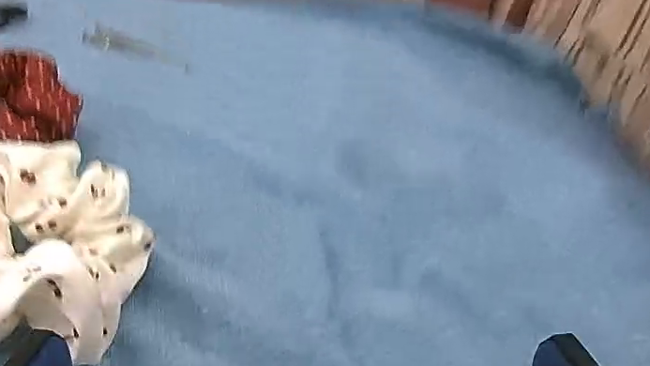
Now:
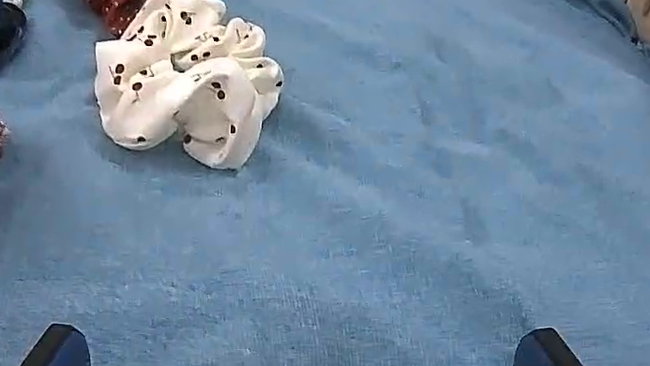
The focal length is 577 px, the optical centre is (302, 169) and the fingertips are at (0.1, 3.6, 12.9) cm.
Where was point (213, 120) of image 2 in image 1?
[56, 316]
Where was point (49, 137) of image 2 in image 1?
out of view
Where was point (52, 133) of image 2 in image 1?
out of view
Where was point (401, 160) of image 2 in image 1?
[299, 338]
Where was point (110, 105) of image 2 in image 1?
out of view
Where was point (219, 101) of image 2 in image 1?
[57, 300]
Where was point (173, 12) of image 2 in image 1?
[12, 171]
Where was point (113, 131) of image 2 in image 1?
out of view
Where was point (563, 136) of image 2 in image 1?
[503, 265]
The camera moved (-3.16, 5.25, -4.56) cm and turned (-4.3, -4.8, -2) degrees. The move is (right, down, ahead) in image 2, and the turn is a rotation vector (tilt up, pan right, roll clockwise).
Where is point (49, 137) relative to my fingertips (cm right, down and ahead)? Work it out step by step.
Match in image 1: out of view, so can't triangulate
Depth ≈ 22.0 cm
Right of the camera ≈ -10.4 cm
Down from the camera ≈ -1.3 cm
From the fingertips = (right, down, depth) − fingertips = (-10.4, -1.3, 22.0) − (0.1, 3.6, 12.9) = (-10.5, -4.9, 9.1) cm
Between the fingers? no
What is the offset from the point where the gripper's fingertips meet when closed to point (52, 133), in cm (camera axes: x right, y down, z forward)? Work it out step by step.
Match in image 1: out of view, so can't triangulate
Depth ≈ 22.1 cm
Right of the camera ≈ -10.3 cm
Down from the camera ≈ -1.5 cm
From the fingertips = (right, down, depth) − fingertips = (-10.3, -1.5, 22.1) − (0.1, 3.6, 12.9) = (-10.4, -5.1, 9.2) cm
Between the fingers? no
